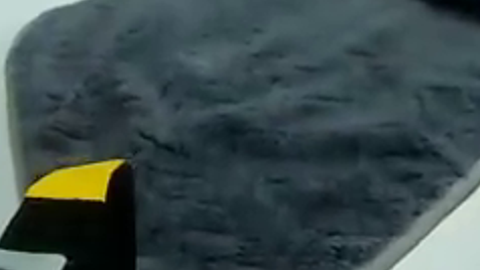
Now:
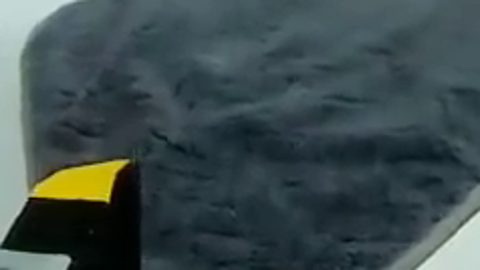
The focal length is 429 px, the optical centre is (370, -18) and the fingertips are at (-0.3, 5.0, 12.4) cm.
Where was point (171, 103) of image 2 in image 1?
[158, 104]
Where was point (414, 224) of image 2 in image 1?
[396, 218]
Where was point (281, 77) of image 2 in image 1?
[265, 78]
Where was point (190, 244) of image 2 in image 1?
[179, 242]
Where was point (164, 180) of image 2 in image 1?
[151, 179]
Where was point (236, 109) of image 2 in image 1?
[221, 109]
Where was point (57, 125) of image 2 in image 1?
[45, 129]
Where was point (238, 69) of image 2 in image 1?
[223, 70]
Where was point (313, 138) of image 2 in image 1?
[296, 136]
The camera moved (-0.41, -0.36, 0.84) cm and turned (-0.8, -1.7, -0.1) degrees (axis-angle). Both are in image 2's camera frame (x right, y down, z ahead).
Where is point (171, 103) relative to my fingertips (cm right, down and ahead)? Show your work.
In image 1: (158, 104)
Lens distortion: too large to triangulate
Depth: about 20.9 cm
Right of the camera: about -10.9 cm
Down from the camera: about 6.6 cm
Offset = (right, down, depth) - fingertips = (-10.9, 6.6, 20.9) - (-0.3, 5.0, 12.4) = (-10.6, 1.6, 8.5) cm
Between the fingers? no
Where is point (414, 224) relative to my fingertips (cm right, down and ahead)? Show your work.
In image 1: (396, 218)
Lens distortion: too large to triangulate
Depth: about 15.1 cm
Right of the camera: about 1.8 cm
Down from the camera: about 9.7 cm
Offset = (right, down, depth) - fingertips = (1.8, 9.7, 15.1) - (-0.3, 5.0, 12.4) = (2.1, 4.7, 2.7) cm
Between the fingers? no
